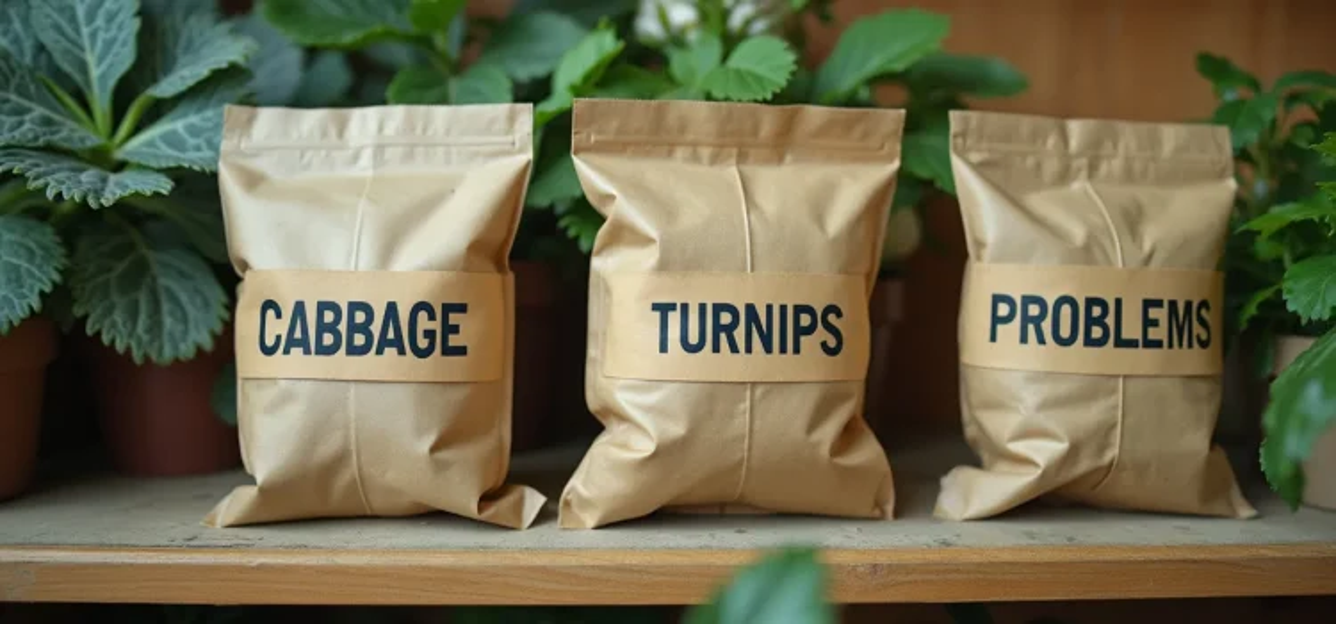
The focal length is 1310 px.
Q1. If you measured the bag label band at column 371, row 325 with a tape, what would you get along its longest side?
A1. 12.5cm

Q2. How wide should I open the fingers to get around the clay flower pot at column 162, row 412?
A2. 10.0cm

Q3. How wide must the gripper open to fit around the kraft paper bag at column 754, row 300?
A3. 13.3cm

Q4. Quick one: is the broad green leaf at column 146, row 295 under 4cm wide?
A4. no

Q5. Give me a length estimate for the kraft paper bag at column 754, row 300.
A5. 19.7cm

